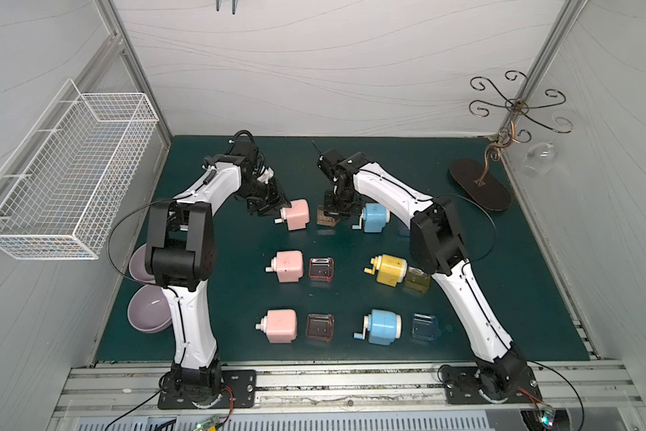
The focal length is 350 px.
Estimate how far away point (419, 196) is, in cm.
66.4
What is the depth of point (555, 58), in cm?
99.9
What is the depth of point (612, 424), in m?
0.725
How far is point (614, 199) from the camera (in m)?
0.797
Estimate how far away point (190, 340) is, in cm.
60.8
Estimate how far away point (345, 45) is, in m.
1.003
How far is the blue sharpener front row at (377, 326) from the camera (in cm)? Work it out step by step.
Opposite edges: (377, 308), (377, 345)
Physical size ≈ 8.0 cm
Apparent size = 345 - 308 = 37 px
Depth = focal length * physical size / apparent size = 350 * 8.0 / 37 = 75.7 cm
